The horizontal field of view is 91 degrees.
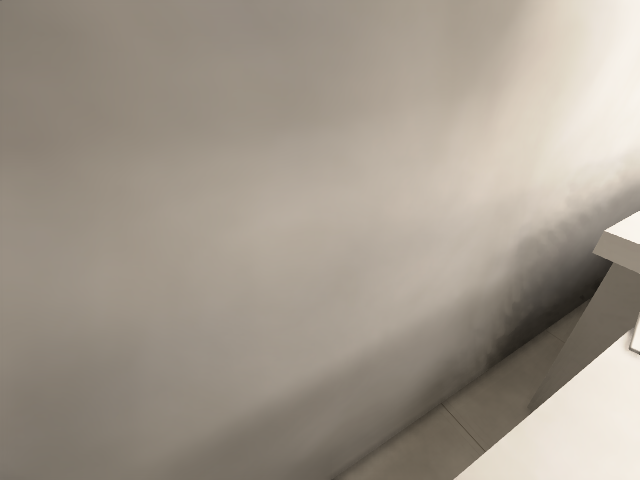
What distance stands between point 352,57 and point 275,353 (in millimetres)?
433

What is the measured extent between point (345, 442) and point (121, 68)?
2.977 feet

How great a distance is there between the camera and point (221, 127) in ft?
1.018

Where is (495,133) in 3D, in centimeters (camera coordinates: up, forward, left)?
(17.9, 52.9, -29.4)

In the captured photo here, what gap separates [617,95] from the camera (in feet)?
2.215

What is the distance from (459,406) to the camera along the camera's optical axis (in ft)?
3.466

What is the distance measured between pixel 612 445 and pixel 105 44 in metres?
0.551

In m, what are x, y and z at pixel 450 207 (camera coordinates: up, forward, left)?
(0.058, 0.564, -0.233)

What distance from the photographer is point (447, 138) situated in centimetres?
47.7

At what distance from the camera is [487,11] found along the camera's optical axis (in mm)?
403

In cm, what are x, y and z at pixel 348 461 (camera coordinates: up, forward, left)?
(-63.1, 89.9, -8.1)

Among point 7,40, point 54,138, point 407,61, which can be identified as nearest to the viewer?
point 7,40

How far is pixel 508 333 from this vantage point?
107.8 centimetres

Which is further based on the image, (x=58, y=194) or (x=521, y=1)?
(x=521, y=1)

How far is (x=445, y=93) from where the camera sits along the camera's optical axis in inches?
17.05

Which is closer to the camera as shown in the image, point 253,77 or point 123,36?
point 123,36

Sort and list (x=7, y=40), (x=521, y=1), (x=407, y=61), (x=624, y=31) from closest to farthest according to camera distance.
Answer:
1. (x=7, y=40)
2. (x=407, y=61)
3. (x=521, y=1)
4. (x=624, y=31)

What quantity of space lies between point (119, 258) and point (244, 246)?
13.0 cm

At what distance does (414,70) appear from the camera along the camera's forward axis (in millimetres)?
391

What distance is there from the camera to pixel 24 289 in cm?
29.2

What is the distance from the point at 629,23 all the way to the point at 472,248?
0.484 meters

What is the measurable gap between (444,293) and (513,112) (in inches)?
15.02
